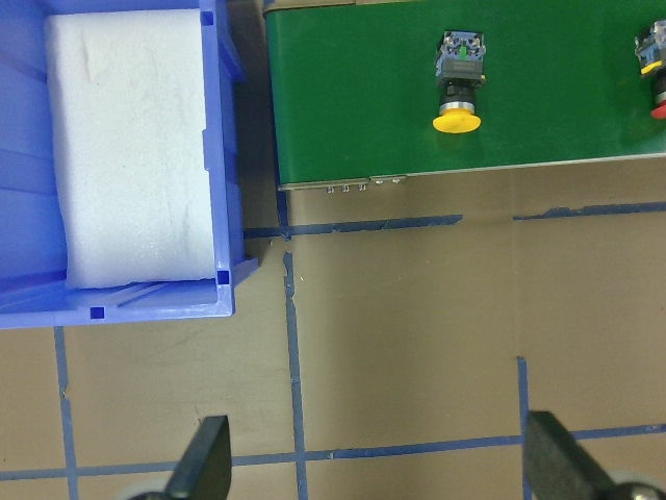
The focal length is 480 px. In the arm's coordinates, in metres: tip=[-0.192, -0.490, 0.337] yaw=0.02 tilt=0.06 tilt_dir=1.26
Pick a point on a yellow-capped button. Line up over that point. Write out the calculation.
Yellow-capped button: at (459, 120)
Where the gripper would land: (341, 291)
Offset right in the picture ≈ 0.098 m
Offset up in the picture ≈ 0.156 m
Picture right, in the arm's axes = (cos(yaw), sin(yaw)) = (cos(0.02), sin(0.02)) = (1.000, 0.020)
Picture up, in the arm's axes = (-sin(yaw), cos(yaw)) = (-0.020, 1.000)
Move = offset right * picture right + offset up * picture up = 0.098 * (1.000, 0.020) + 0.156 * (-0.020, 1.000) = (0.095, 0.158) m
Target = tip + move = (-0.192, -0.490) + (0.095, 0.158) = (-0.097, -0.332) m
Length of the move = sqrt(0.095^2 + 0.158^2) = 0.184 m
Lined up before the move (within 0.02 m)? 0.184 >= 0.02, so no
